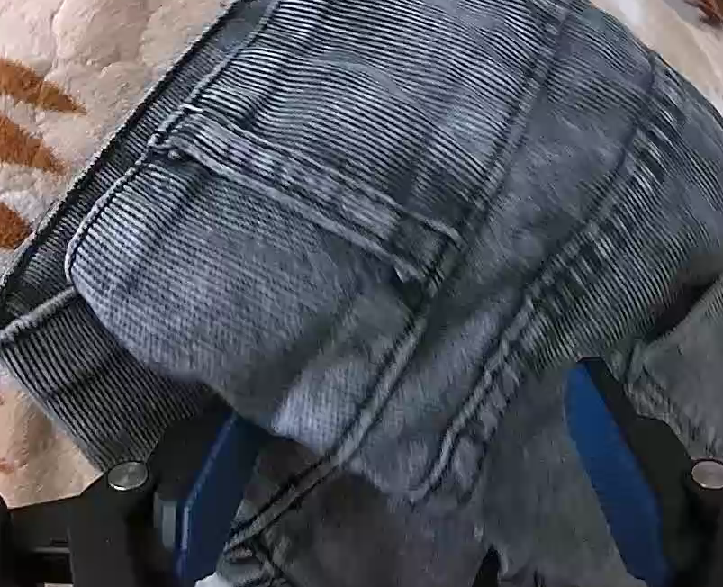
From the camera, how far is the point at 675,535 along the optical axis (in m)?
0.065

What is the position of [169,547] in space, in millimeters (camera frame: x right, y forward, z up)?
(-28, 70, -36)

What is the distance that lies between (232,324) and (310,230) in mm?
22

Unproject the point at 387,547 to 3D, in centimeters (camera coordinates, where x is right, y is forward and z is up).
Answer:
(0.5, 11.9, -5.9)

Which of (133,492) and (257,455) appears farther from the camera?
(257,455)

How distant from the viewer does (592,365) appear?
0.103 meters

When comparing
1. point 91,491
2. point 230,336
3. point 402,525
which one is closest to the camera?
point 91,491

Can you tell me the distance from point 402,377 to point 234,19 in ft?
0.330

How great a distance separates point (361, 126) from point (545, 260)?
4.7cm

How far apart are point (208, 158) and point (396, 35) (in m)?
0.049

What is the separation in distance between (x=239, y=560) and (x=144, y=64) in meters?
0.119

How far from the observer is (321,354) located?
0.327 ft

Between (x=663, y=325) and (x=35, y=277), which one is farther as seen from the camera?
(x=663, y=325)

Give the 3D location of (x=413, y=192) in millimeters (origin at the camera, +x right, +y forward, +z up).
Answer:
(10, 103, 19)

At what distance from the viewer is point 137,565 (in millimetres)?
62

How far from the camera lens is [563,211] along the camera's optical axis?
11.2cm

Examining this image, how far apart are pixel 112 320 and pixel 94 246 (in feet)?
0.046

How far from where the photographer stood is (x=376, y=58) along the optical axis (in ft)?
0.354

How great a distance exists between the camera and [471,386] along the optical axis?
10.8 cm

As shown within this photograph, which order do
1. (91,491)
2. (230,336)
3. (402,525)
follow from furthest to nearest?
(402,525) > (230,336) > (91,491)

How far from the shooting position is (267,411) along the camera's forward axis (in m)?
0.099

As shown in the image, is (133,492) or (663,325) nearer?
(133,492)

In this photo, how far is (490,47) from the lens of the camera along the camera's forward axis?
0.365 feet
